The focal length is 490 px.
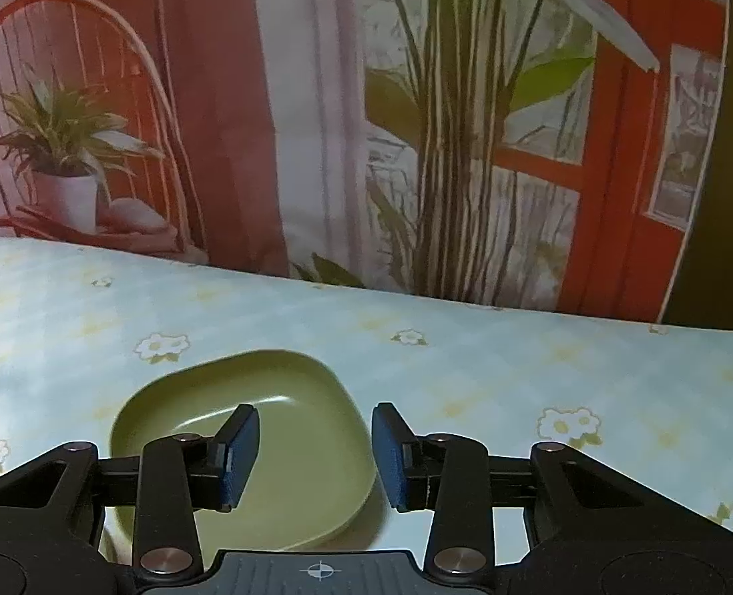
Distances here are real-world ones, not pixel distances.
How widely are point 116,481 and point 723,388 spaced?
1.356ft

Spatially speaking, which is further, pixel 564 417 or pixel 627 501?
pixel 564 417

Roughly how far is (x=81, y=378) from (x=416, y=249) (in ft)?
1.057

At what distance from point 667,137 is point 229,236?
457mm

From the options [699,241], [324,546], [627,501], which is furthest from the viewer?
[699,241]

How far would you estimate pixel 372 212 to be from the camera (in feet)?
1.539

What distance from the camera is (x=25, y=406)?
0.317m

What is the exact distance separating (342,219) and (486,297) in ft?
0.522

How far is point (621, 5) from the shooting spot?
0.289 m

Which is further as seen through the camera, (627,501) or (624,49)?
(624,49)

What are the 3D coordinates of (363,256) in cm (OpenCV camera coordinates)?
(-0.3, -4.1, 50.3)

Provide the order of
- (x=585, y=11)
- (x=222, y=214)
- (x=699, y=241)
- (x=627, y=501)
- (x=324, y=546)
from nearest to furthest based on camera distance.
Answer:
1. (x=627, y=501)
2. (x=324, y=546)
3. (x=585, y=11)
4. (x=699, y=241)
5. (x=222, y=214)

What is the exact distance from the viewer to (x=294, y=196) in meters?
0.489

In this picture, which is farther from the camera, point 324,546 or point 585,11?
point 585,11

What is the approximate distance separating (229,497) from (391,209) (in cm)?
39.3

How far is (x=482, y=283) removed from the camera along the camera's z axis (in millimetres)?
467

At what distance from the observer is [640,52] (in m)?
0.305

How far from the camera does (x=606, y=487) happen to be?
2.97 inches

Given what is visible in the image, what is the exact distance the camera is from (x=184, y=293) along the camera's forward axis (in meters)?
0.444

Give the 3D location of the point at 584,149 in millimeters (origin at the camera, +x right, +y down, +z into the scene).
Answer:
(178, -118, 365)

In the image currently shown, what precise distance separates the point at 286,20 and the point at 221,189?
0.202 m

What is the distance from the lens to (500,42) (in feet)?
1.111

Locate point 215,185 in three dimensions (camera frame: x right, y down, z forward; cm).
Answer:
(-16.0, -12.1, 51.1)
